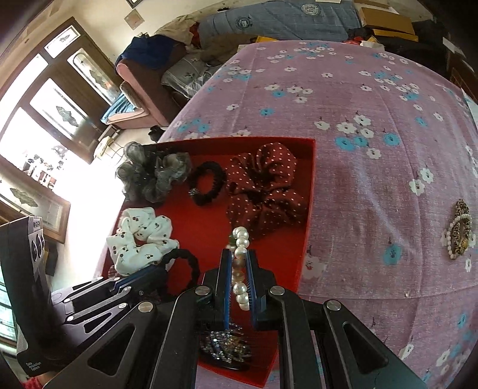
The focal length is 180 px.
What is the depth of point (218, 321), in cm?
6.4
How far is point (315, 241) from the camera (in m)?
0.161
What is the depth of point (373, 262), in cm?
13.1
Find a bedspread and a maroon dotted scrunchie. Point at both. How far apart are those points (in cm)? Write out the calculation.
Bedspread: pixel (384, 187), depth ≈ 15.3 cm
Maroon dotted scrunchie: pixel (263, 203), depth ≈ 16.2 cm
Gap in the image plane ≈ 14.1 cm
Depth gap = 16.2 − 15.3 = 0.9 cm
Straight-line distance = √(gap in the image plane² + depth gap²) = √(14.1² + 0.9²) = 14.1 cm
